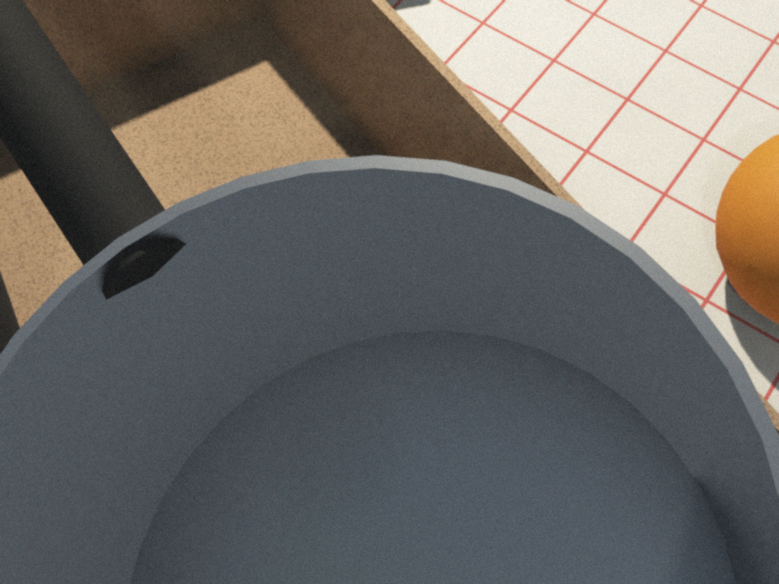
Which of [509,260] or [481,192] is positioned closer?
[481,192]

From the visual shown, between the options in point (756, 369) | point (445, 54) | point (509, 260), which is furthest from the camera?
point (445, 54)

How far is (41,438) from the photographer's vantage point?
26.9 centimetres

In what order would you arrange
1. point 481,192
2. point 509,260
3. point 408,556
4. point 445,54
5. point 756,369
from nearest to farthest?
point 481,192 < point 509,260 < point 408,556 < point 756,369 < point 445,54

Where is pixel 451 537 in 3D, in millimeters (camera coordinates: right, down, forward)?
(16, 63, 308)

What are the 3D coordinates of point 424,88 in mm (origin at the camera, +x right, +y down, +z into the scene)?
(13, -74, 432)

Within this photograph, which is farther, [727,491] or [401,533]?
[401,533]

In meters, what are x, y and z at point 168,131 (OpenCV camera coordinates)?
(-0.090, -0.065, 0.486)

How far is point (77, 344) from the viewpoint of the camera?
265 millimetres

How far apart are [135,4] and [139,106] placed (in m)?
0.042

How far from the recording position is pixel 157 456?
0.317 m

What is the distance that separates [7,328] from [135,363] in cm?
10.6

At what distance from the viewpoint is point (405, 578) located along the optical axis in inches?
12.06

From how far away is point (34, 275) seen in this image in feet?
1.455

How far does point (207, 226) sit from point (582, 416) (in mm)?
114

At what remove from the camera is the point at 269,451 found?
0.327 m

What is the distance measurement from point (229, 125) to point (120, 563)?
0.736 feet

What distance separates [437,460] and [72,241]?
4.46 inches

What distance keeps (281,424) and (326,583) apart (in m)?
0.046

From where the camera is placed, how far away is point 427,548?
0.308 m

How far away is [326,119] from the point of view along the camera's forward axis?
1.629ft

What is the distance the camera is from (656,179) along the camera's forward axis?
19.67 inches
